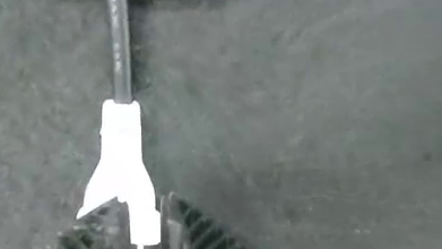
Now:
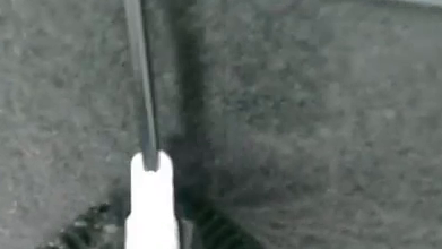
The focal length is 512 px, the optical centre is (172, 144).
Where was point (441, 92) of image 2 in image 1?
[238, 62]
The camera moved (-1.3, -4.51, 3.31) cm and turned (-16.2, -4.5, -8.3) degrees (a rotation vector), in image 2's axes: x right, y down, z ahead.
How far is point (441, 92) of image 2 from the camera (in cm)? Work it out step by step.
In image 1: (238, 62)
Lens distortion: small
Corrected for the turn = (238, 62) rotated by (16.2, 4.5, 8.3) degrees = (311, -85)
Disparity in y = -85 − 92 = -177 px
Pixels from centre = -85 − 144 = -229 px
Depth = (focal length × move down − pixels from centre × move ahead) ÷ disparity = (512 × (-4.51) − (-229) × 3.31) ÷ (-177) = (-2309.12 − (-757.99)) ÷ (-177) = -1551.13 ÷ (-177) = 8.8 cm
